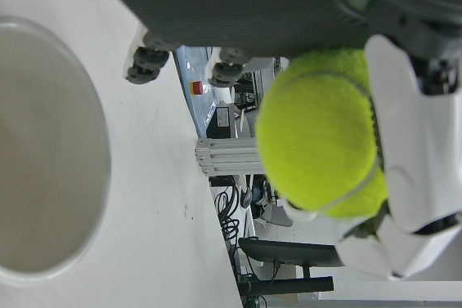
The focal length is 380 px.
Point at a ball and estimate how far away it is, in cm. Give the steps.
Pixel: (316, 123)
Opposite edges: (304, 54), (329, 216)
Size in pixels = sqrt((329 - 304)^2 + (216 - 54)^2) = 164 px
Real size: about 5.0 cm
Depth = focal length * real size / size in pixels = 380 * 5.0 / 164 = 11.6 cm
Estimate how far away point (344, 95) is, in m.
0.102
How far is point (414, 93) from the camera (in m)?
0.075
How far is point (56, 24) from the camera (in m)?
0.293
